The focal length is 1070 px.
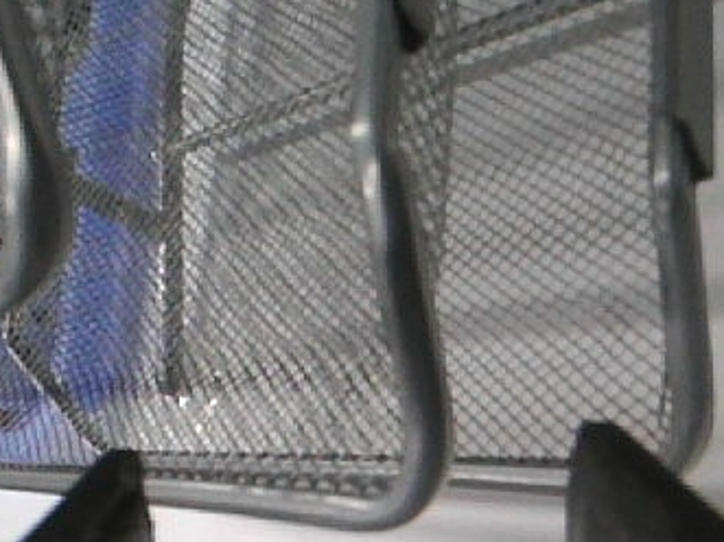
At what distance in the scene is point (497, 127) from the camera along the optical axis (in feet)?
0.954

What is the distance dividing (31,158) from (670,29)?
10.3 cm

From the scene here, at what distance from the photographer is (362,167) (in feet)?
0.414

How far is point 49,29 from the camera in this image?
0.363 ft

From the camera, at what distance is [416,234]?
0.129 m

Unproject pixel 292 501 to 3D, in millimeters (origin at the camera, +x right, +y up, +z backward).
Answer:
(-11, -37, -175)

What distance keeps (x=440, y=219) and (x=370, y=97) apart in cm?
2.3

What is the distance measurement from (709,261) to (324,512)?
11.8cm

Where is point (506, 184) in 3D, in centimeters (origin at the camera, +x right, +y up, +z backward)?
(3.8, 2.3, -28.4)

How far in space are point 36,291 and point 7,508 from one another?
39.7 centimetres

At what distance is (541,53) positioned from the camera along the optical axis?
0.282 m

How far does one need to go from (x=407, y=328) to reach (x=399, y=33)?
1.40 inches

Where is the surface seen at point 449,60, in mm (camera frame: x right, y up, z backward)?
(12, 28, -142)

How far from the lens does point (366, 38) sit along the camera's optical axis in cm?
12.8

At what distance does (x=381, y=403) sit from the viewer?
0.546 feet

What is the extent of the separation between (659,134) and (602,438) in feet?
0.235

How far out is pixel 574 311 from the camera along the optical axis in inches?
10.49

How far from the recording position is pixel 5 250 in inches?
4.64
